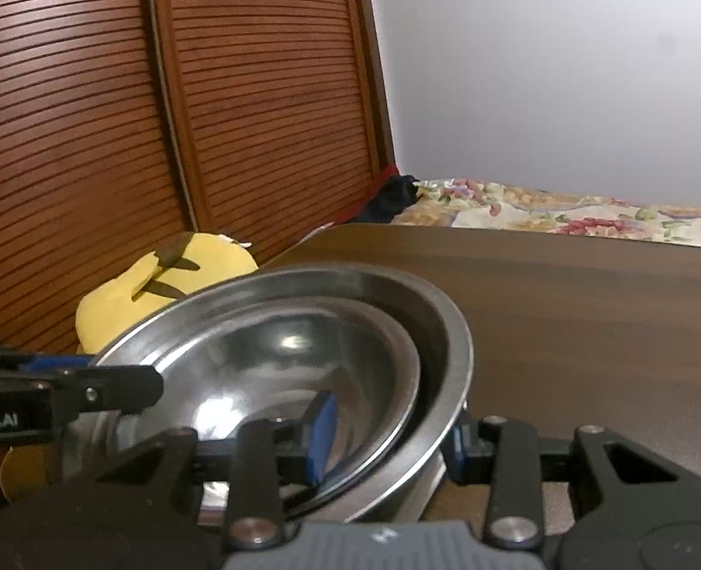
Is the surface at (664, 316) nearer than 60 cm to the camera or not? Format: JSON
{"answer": true}

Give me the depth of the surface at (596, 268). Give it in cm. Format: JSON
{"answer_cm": 31.8}

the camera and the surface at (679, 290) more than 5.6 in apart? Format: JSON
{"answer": true}

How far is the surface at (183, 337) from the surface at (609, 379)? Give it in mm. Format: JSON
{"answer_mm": 222}

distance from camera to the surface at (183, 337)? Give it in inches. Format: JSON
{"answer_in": 8.0}

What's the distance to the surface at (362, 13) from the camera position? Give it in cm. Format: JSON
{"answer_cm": 117.2}

